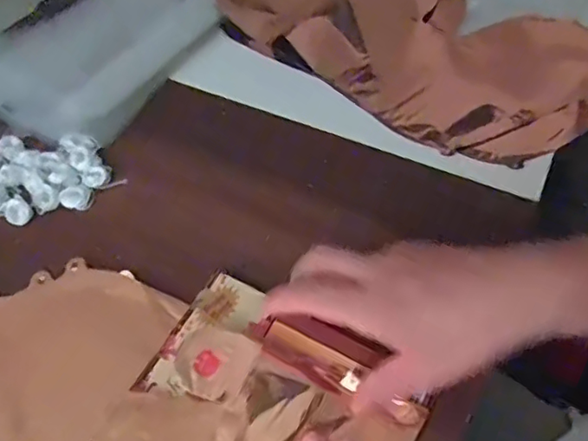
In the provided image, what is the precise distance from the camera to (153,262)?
1.355 feet

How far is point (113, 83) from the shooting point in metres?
0.542

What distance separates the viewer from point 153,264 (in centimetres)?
41.2

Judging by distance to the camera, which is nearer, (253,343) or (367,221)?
(253,343)

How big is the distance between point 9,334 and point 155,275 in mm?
98

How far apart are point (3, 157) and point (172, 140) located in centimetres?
13.6

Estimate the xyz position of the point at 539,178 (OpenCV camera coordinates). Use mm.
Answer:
(201, -35, 452)

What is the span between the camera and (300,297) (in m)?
0.328

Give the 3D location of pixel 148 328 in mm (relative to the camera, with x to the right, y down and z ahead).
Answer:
(-94, 70, 377)

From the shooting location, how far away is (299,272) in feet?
1.135

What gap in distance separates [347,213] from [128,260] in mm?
163

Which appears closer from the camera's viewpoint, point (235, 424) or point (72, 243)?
point (235, 424)

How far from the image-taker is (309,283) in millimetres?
332

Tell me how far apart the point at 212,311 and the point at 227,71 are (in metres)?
0.253

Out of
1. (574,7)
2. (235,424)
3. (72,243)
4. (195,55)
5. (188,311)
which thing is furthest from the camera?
(574,7)

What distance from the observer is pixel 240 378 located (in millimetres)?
351

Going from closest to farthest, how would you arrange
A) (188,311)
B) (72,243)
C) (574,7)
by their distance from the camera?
(188,311)
(72,243)
(574,7)

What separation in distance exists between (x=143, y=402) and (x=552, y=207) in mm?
331

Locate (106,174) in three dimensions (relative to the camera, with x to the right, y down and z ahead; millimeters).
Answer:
(-151, -37, 462)

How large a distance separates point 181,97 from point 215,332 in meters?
0.256

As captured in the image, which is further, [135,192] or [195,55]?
[195,55]

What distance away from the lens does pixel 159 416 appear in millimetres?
344

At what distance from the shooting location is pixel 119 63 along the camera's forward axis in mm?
552
